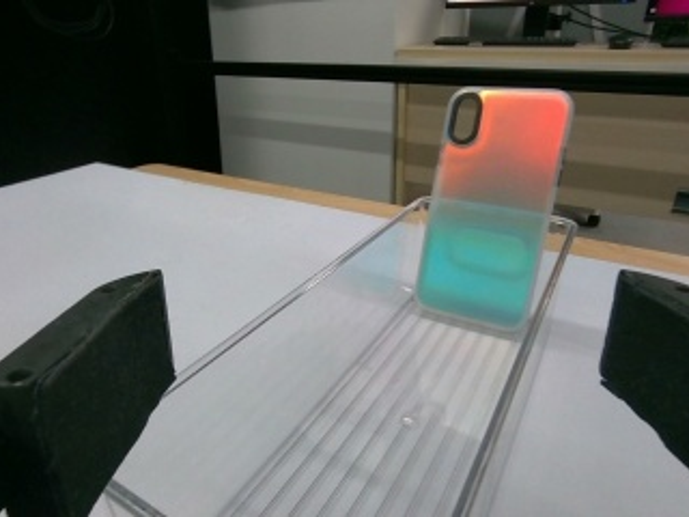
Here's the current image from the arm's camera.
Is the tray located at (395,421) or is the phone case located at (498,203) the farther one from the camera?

the phone case

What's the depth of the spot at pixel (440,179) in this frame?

30.3cm

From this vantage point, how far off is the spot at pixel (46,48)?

130.7cm

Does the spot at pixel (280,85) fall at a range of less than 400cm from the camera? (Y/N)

Y

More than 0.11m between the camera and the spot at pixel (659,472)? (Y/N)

Y

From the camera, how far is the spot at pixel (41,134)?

133.4cm

